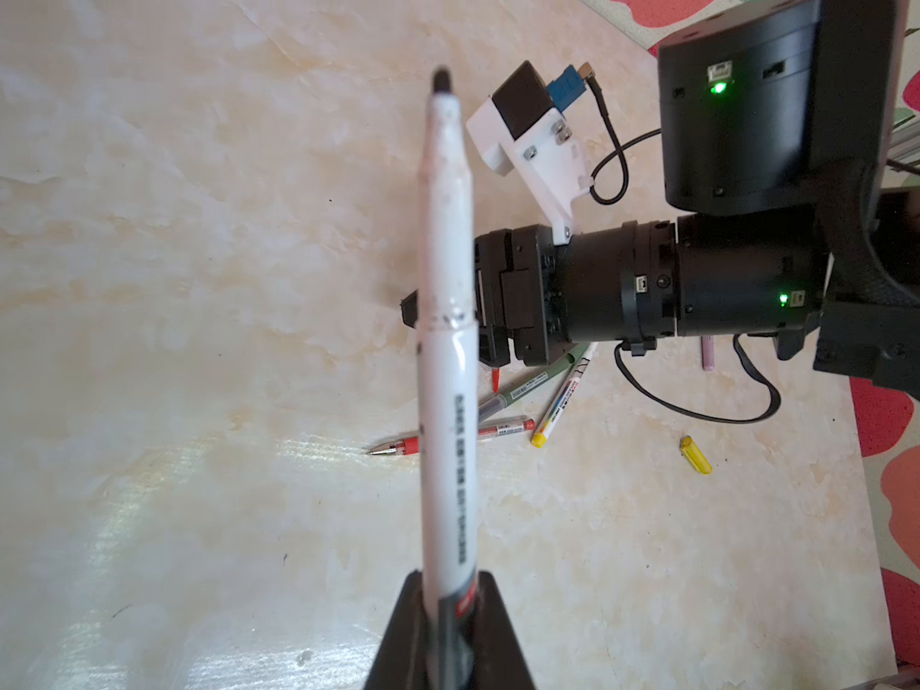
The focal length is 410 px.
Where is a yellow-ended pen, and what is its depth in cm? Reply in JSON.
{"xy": [558, 410], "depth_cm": 34.2}
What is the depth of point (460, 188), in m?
0.06
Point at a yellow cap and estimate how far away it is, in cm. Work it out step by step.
Position in the image: (696, 456)
Opposite edges: (681, 438), (707, 474)
Size in pixels = √((707 - 681)² + (474 - 438)²) = 44 px
True size ≈ 4.5 cm
Depth = focal length · true size / size in pixels = 410 · 4.5 / 44 = 41.9 cm
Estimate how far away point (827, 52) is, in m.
0.13
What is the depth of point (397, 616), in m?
0.08
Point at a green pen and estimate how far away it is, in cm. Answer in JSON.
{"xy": [516, 392], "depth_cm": 32.4}
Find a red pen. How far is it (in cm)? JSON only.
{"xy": [503, 429], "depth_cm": 32.0}
